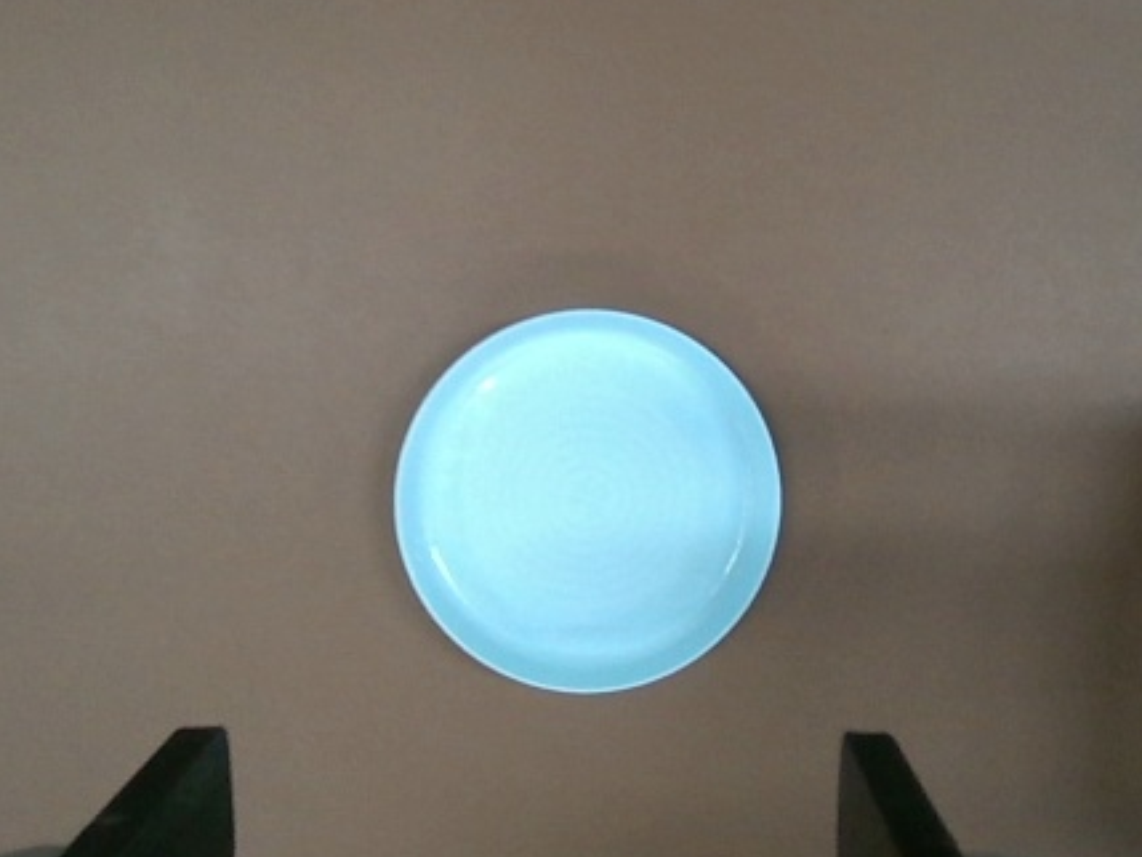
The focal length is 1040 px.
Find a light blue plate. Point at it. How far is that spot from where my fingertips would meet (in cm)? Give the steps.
Where the fingertips would meet: pixel (534, 789), depth: about 16.4 cm
Light blue plate: pixel (586, 475), depth: about 51.0 cm
Forward = object depth - fingertip depth = 51.0 - 16.4 = 34.6 cm
Right of the fingertips: about 0.4 cm
Down from the fingertips: about -2.5 cm
Distance = sqrt(forward^2 + right^2 + down^2) = sqrt(34.6^2 + 0.4^2 + (-2.5)^2) = 34.7 cm
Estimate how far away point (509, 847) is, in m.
0.52
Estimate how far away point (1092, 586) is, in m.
0.54
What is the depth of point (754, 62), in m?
0.51
